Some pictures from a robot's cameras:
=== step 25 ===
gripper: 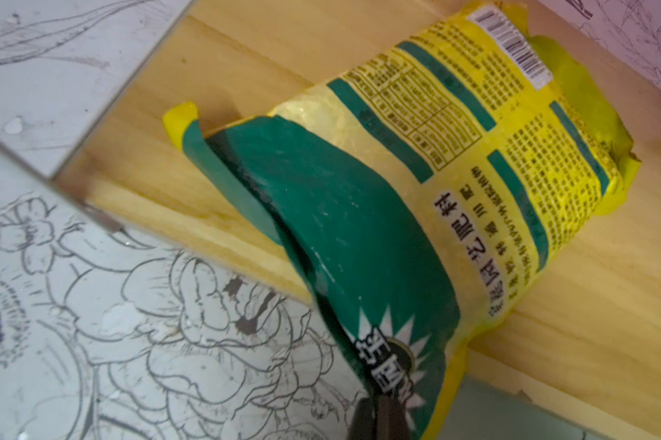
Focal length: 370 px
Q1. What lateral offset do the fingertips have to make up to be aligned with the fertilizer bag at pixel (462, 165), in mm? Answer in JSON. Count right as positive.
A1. {"right_mm": 26}

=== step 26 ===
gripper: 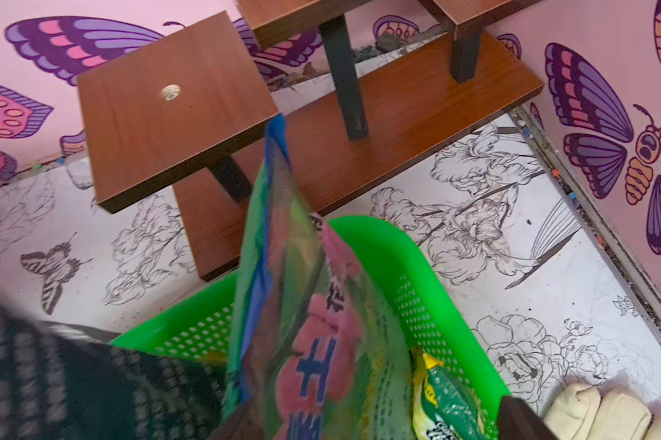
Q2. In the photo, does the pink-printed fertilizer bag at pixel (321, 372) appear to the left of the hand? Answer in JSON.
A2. {"estimate": true}

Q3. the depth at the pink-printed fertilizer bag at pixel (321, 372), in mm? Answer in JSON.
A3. {"estimate_mm": 171}

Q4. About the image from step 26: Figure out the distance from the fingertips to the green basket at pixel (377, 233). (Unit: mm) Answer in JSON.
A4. {"estimate_mm": 221}

